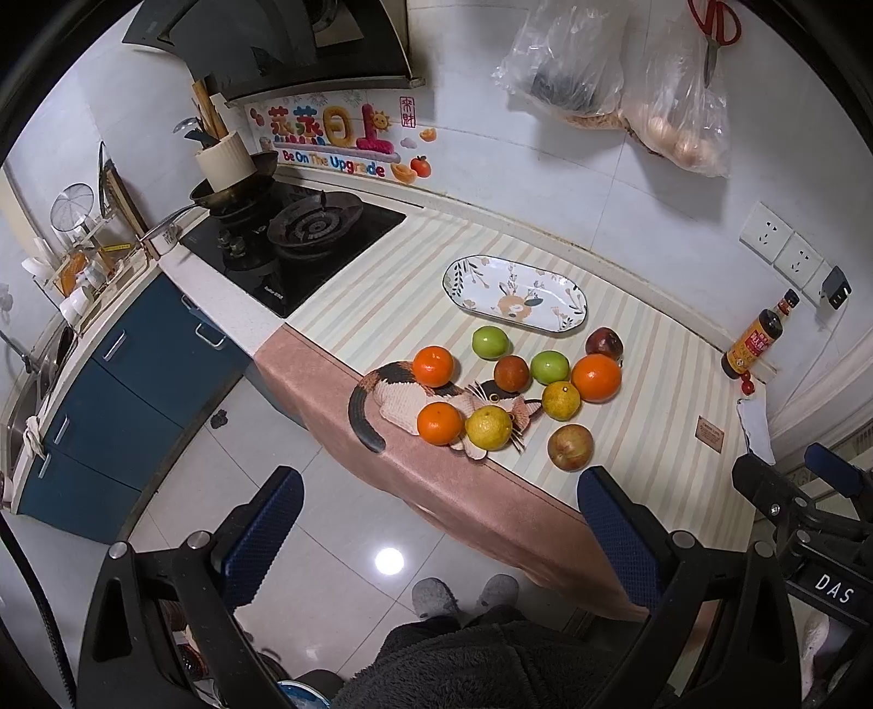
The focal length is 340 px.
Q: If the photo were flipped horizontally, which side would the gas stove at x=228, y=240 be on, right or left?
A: right
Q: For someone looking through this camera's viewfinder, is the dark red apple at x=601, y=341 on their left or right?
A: right
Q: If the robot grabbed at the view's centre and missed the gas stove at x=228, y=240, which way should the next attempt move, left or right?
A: left
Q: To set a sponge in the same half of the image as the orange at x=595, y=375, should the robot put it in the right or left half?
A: right
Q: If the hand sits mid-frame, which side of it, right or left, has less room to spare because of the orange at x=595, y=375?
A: right
